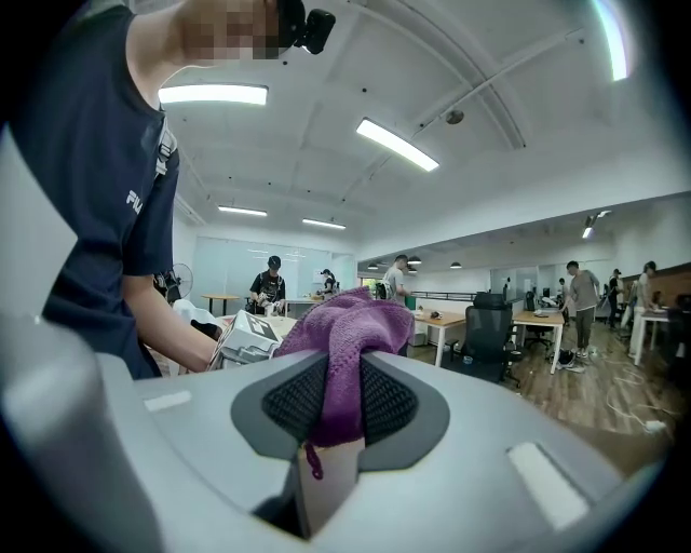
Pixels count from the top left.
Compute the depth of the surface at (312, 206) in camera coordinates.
It's roughly 4798 millimetres from the lens.
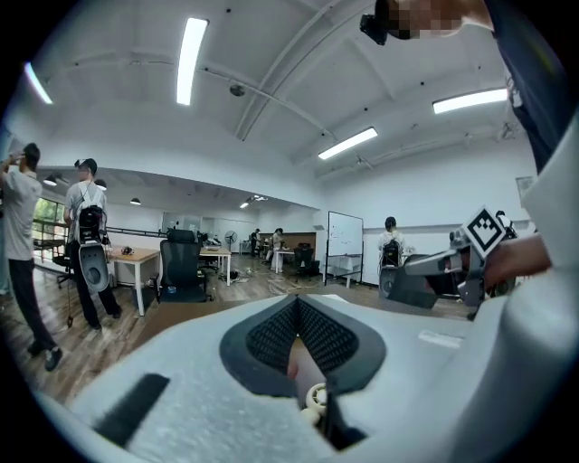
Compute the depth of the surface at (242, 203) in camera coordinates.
It's roughly 5156 millimetres from the lens.
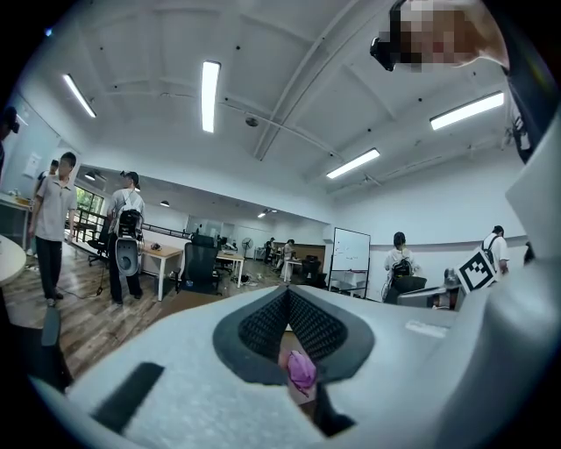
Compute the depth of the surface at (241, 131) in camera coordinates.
It's roughly 2628 millimetres from the lens.
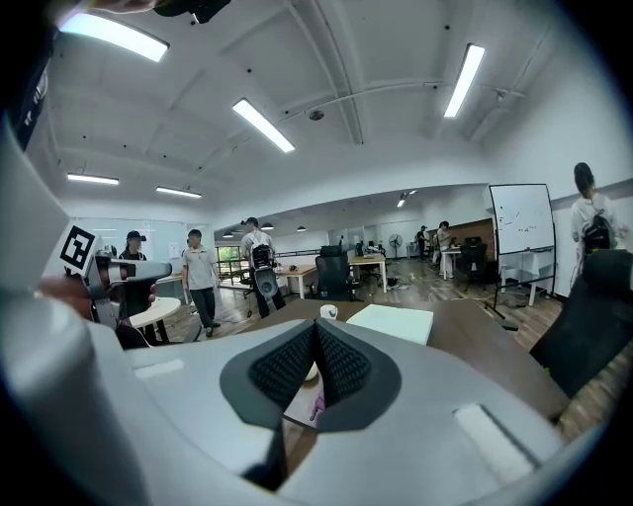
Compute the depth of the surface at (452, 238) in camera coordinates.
It's roughly 3503 millimetres from the lens.
